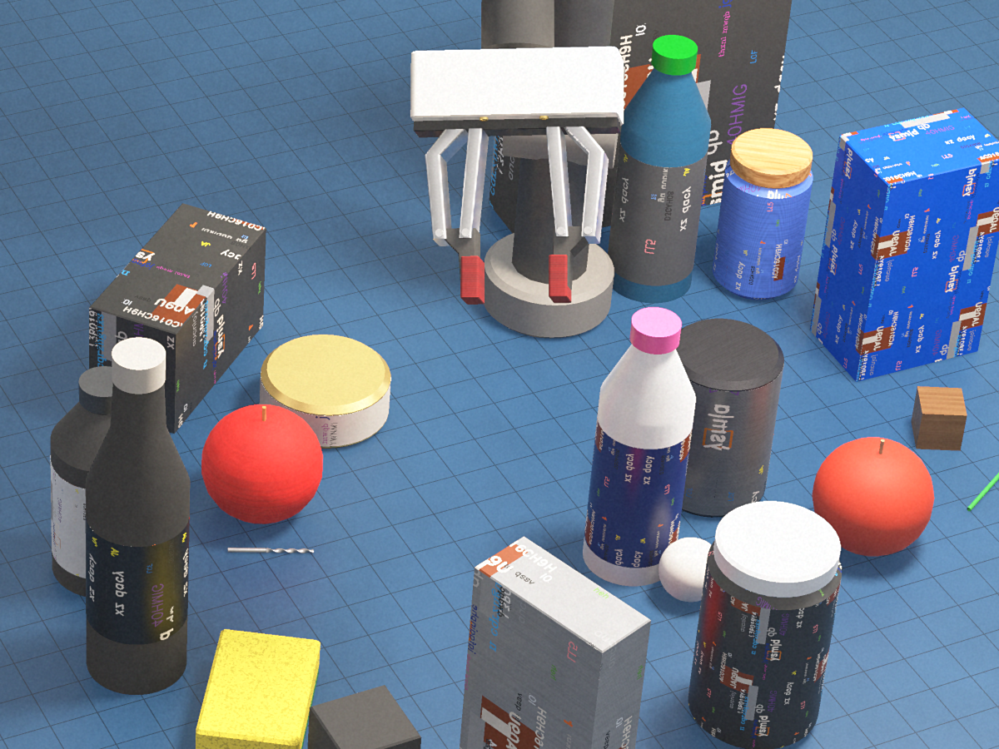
Compare the depth of the surface at (122, 121) and the can near (729, 413); which is closer to the camera? Tell me briefly.
The can near (729, 413) is in front.
How much distance separates the camera from the surface at (417, 148)? Tell me briefly.
It's roughly 2.55 m from the lens.
From the camera, how far is the ball near (684, 568)? Tell me briefly.
Approximately 2.14 m.
How far from the camera would you say the jar near (765, 625) is? Tell me briefly.
Roughly 1.99 m.
Estimate the distance from the camera to the surface at (665, 391). Tell me briefly.
2.09 m.
Distance, the surface at (513, 275) to the ball near (684, 568)? Tell me briefly.
Just about 0.31 m.
what is distance of the surface at (948, 561) to the camera
Tell me briefly.
Approximately 2.21 m.
